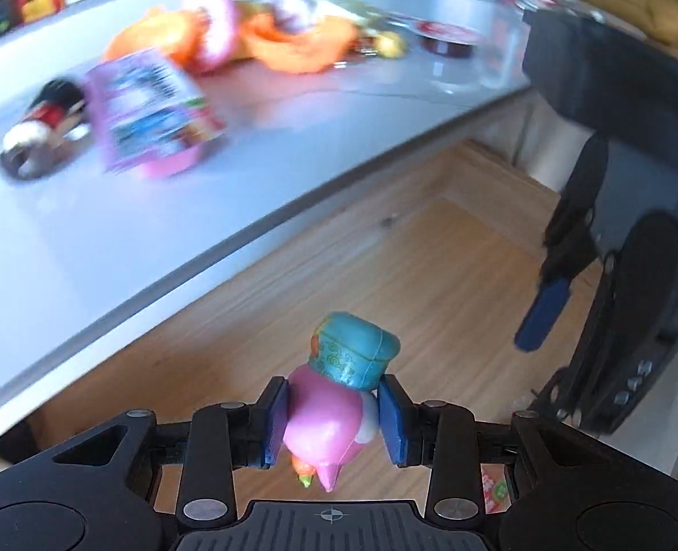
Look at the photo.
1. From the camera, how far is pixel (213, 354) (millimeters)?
About 262 mm.
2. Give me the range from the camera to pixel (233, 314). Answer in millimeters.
264 mm, roughly.
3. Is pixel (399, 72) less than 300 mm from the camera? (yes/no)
yes
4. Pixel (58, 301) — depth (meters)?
Approximately 0.118 m.
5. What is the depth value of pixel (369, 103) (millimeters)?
Somewhere near 201 mm.
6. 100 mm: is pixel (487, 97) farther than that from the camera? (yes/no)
yes
